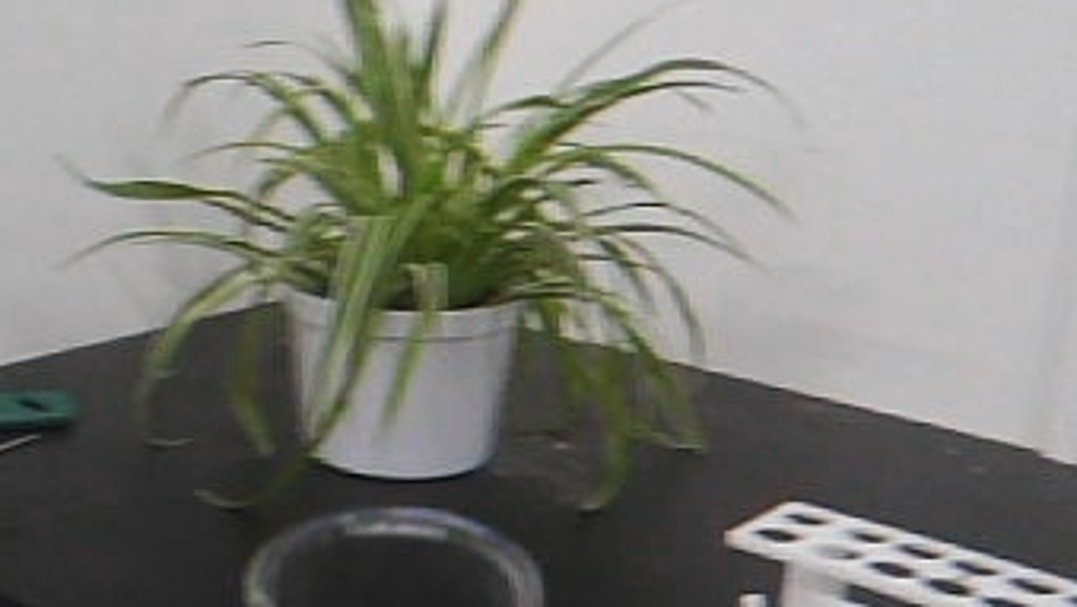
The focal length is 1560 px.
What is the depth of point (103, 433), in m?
1.18
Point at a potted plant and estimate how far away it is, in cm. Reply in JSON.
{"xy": [424, 220], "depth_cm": 104.0}
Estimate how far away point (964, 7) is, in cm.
119.9
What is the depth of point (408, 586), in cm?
10.7
